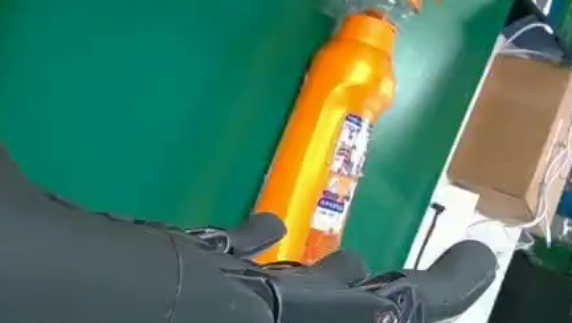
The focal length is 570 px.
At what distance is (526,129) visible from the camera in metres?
0.760

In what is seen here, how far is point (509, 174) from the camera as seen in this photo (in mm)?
756

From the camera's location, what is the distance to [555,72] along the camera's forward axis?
2.494ft

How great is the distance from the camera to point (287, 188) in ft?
1.475

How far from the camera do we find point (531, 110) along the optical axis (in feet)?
2.502

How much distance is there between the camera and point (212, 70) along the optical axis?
421 millimetres

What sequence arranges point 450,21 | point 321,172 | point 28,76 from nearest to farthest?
point 28,76 < point 321,172 < point 450,21

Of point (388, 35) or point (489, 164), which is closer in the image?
point (388, 35)

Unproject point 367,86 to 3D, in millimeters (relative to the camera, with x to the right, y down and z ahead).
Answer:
(67, -62, 463)

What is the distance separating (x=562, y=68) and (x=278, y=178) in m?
0.512

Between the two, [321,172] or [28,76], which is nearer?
[28,76]

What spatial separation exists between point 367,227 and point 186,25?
1.205 ft

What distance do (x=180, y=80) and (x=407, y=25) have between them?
11.74 inches

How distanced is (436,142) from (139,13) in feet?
1.592

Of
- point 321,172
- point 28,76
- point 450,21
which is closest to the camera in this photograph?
point 28,76

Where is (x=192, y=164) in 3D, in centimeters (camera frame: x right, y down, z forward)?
(-6.8, 0.2, 43.9)

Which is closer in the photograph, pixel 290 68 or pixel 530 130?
pixel 290 68

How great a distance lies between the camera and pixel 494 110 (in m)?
0.788

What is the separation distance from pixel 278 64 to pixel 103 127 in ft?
0.526

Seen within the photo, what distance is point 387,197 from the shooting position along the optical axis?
690 mm

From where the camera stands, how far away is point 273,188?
0.462 m

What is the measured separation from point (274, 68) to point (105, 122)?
0.505 feet

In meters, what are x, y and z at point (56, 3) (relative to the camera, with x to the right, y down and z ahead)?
(-0.123, -0.086, 0.320)
